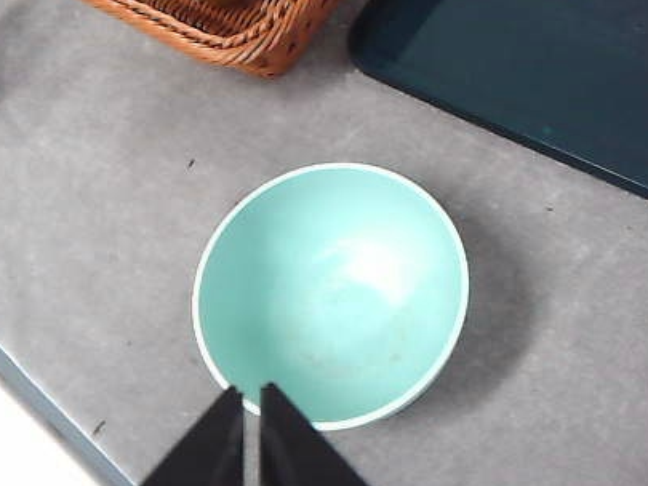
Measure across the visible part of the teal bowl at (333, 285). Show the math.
Real size ≈ 11.8 cm
Edges: (200, 259), (460, 327)
Size in pixels = √((460 - 200)² + (327 - 259)²) = 269 px
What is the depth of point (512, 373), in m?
0.319
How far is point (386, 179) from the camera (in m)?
0.330
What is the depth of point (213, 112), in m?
0.437
